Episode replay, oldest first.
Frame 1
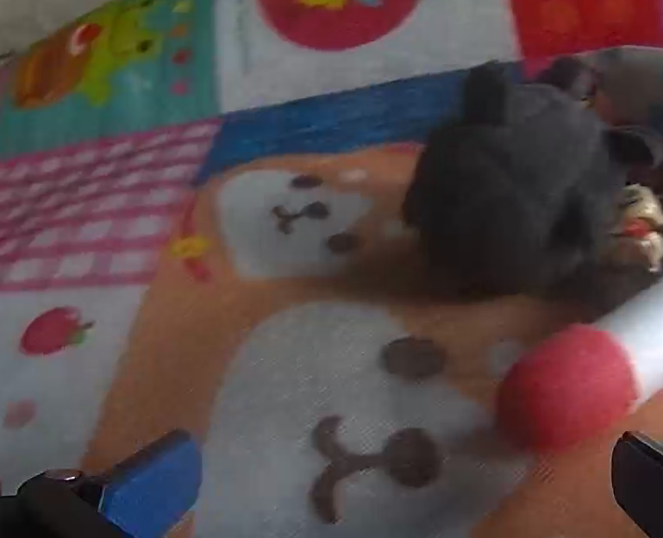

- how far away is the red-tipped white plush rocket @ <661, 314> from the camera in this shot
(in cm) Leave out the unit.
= 18.0
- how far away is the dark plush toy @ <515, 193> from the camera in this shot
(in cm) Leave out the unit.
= 19.9
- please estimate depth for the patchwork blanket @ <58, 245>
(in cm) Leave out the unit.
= 30.9
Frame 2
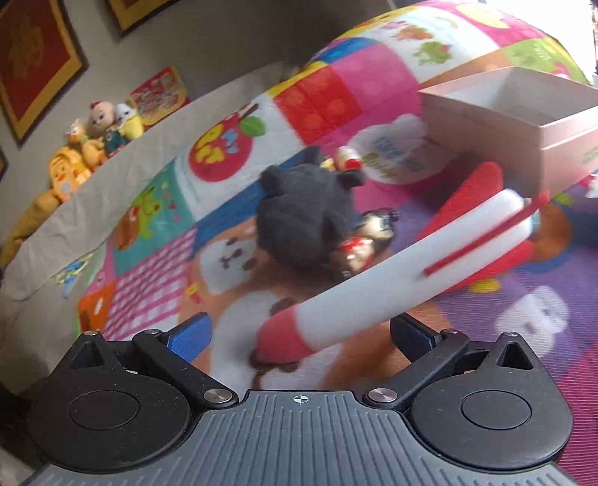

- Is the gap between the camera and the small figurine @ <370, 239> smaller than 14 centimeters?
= No
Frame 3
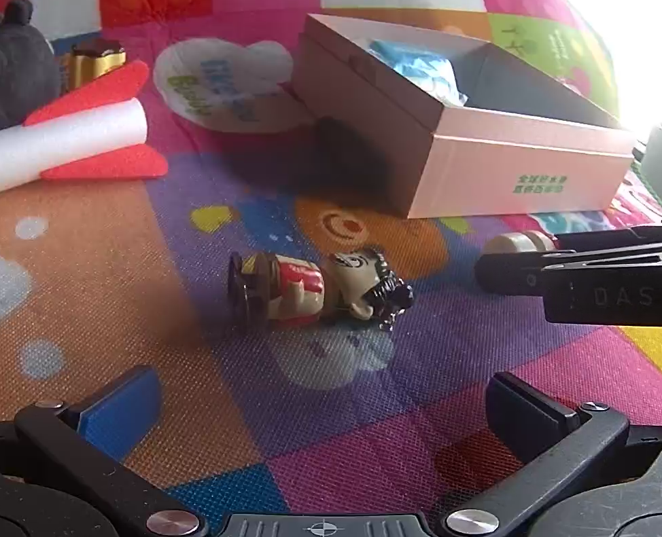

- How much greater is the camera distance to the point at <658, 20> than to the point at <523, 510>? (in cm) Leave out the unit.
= 173.1
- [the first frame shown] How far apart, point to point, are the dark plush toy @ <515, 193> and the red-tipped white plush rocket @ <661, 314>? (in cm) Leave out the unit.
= 6.1
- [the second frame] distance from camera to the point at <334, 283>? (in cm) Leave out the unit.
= 20.6
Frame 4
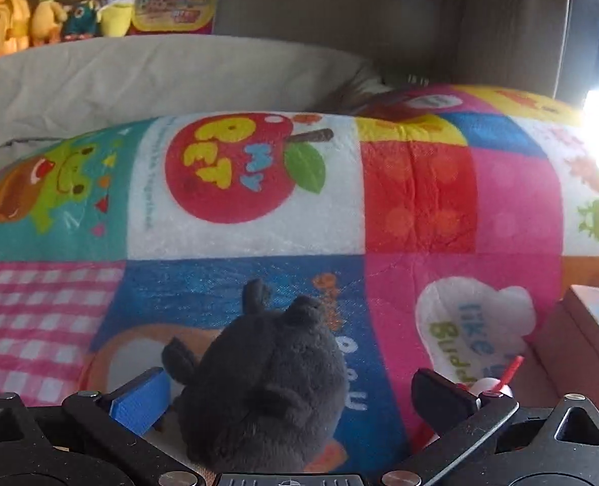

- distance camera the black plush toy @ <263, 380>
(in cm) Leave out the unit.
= 13.8
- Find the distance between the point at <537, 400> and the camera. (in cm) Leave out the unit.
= 22.5
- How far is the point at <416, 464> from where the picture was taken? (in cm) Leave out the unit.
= 6.3
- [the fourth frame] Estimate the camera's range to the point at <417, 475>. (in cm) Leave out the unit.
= 5.9
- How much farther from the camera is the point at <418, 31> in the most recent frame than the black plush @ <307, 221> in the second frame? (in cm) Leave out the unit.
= 76.5
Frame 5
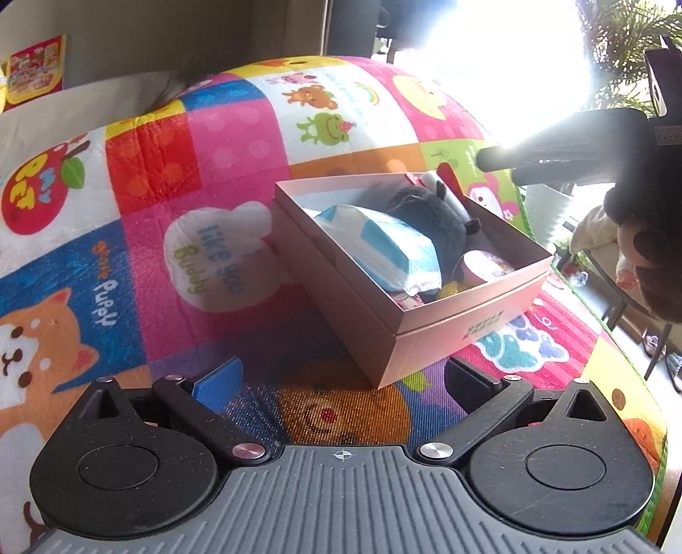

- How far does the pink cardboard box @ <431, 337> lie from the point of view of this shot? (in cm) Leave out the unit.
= 19.2
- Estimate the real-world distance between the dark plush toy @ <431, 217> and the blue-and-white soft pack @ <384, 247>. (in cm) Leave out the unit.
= 8.5
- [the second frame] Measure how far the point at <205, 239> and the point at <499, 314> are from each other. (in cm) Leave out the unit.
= 34.1
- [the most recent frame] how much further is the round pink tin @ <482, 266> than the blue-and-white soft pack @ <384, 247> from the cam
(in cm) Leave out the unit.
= 3.6
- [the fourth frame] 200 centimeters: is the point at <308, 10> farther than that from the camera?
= No
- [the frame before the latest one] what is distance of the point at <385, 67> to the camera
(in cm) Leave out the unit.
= 85.1
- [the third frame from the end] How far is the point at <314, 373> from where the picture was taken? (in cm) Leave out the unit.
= 17.8
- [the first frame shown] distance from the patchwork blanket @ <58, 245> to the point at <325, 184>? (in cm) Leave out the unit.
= 14.2
